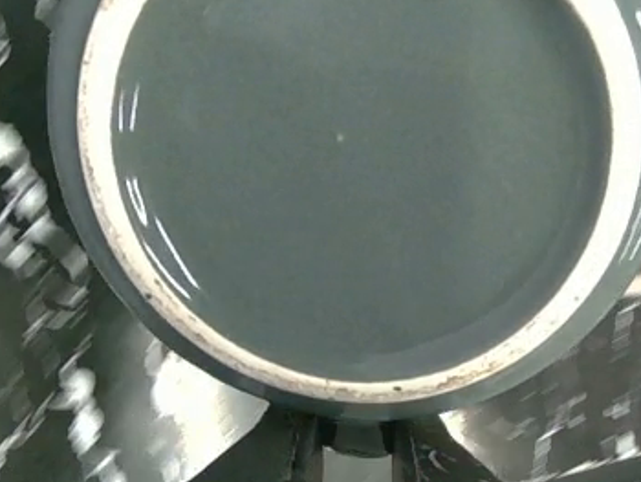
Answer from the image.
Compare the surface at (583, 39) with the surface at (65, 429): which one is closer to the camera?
the surface at (583, 39)
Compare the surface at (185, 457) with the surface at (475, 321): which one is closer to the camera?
the surface at (475, 321)
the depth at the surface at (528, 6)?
0.082 metres
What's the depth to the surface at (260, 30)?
0.087 metres
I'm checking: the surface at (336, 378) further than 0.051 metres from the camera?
yes
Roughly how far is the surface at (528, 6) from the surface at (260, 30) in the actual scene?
0.031 metres
